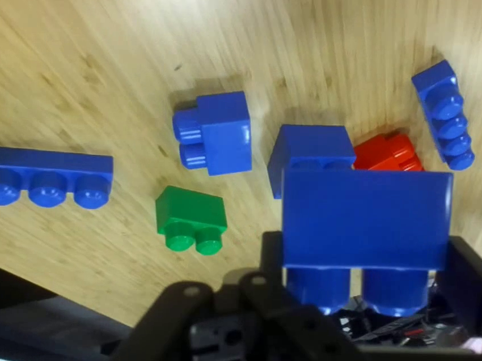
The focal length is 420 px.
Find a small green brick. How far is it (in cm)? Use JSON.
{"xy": [191, 212], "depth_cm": 40.1}
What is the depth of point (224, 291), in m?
0.12
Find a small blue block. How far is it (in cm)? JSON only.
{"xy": [367, 219], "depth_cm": 14.8}
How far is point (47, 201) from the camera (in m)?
0.33
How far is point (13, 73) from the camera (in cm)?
27.5
